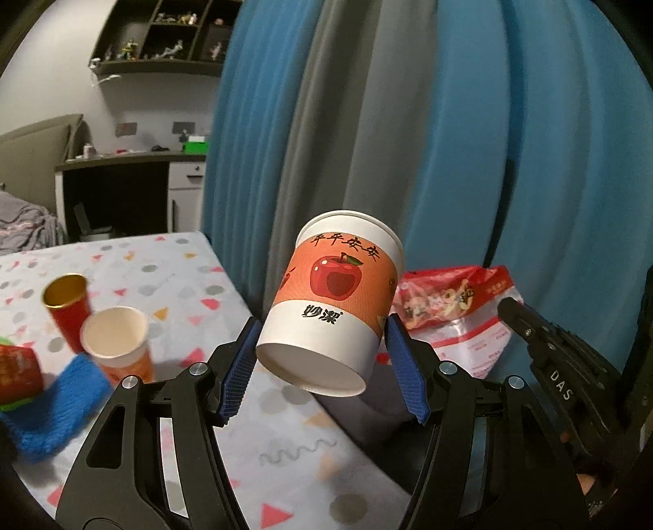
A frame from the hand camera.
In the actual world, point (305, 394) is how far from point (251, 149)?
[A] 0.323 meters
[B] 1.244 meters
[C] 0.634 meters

[C]

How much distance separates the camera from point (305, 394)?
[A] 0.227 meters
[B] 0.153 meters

[A]

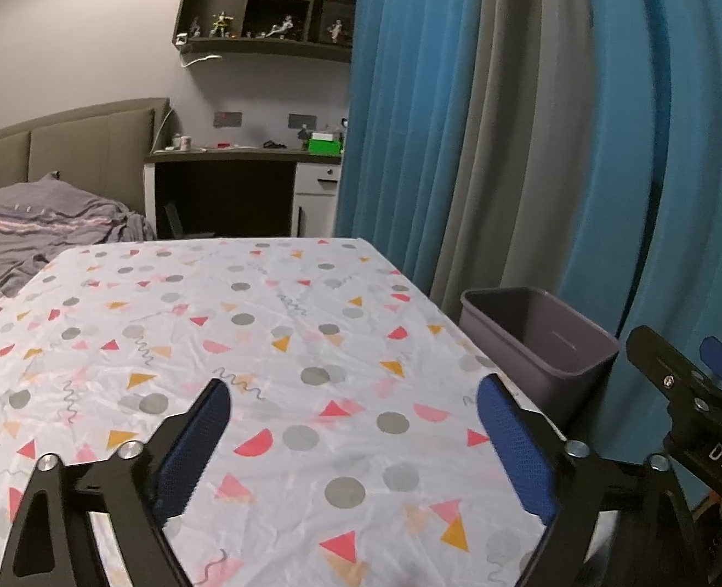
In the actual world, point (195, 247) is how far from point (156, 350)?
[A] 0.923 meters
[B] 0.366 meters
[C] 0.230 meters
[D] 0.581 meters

[B]

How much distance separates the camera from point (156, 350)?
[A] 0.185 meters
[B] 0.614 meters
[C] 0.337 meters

[C]

